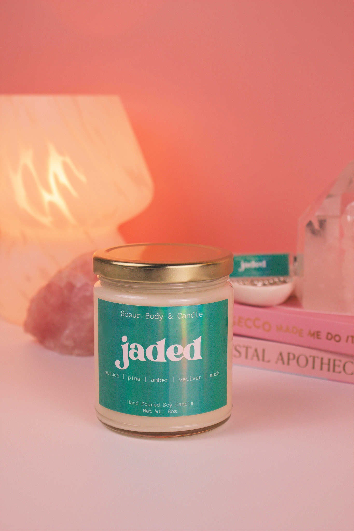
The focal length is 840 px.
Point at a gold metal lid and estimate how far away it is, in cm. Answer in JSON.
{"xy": [163, 262], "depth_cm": 41.7}
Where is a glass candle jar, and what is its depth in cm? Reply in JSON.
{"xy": [163, 337], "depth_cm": 42.2}
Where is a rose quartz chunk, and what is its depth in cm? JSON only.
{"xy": [66, 310], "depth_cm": 56.6}
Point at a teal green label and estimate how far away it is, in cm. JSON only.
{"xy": [162, 358], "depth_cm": 42.2}
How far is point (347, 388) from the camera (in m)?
0.51
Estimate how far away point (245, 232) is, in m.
0.67
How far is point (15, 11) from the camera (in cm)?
69.8
